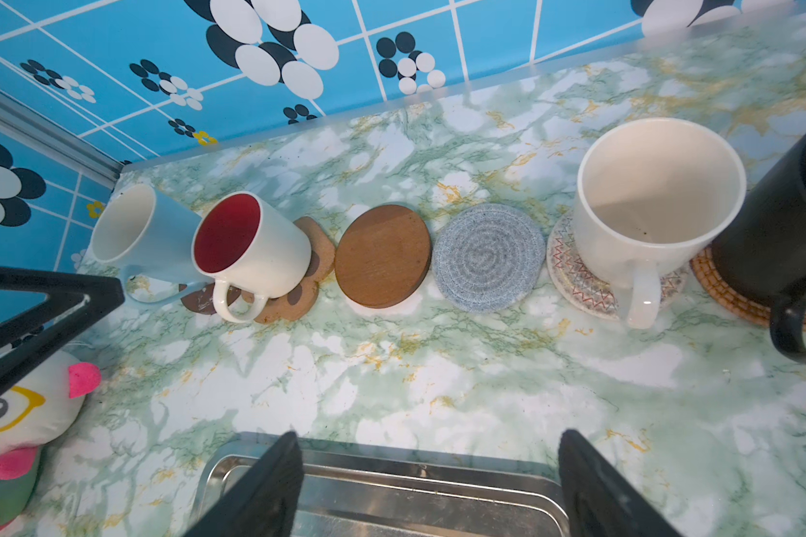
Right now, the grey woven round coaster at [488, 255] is 23.5 centimetres from the gripper tips.
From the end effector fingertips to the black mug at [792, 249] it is 24.1 centimetres.
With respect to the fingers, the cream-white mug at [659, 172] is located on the right.
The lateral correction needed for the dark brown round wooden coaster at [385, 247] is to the left.
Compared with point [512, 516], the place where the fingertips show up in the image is higher.
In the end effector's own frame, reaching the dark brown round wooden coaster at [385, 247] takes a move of 4.0 centimetres to the left, 5.3 centimetres down and 25.8 centimetres forward.
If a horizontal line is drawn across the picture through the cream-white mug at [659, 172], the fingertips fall below it.
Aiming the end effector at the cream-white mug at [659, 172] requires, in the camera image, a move up.
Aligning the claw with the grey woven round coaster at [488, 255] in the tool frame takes 6.3 centimetres to the right and 4.5 centimetres down.
